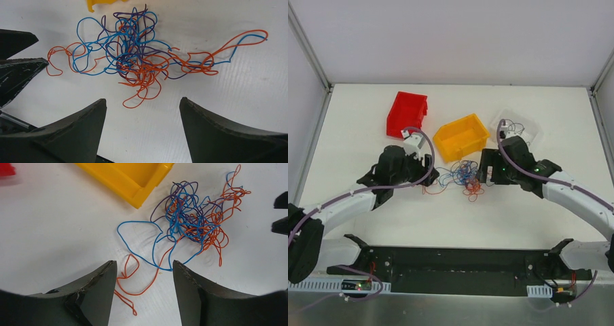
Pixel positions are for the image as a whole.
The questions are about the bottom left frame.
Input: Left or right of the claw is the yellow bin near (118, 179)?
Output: left
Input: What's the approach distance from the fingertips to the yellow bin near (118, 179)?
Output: around 10.9 centimeters
